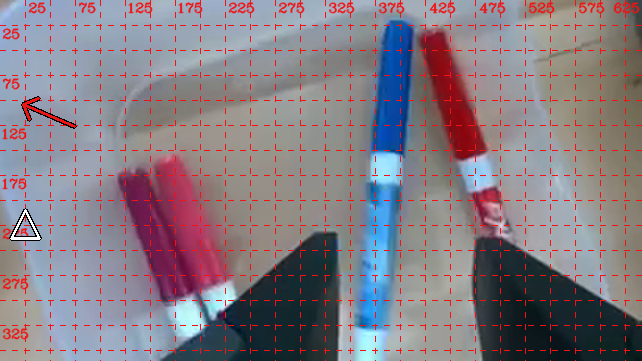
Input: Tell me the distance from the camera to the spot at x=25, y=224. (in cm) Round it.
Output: The depth is 23 cm.
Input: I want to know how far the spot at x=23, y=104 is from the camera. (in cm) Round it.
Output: Looks like 23 cm.
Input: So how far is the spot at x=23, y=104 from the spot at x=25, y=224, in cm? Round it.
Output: About 4 cm apart.
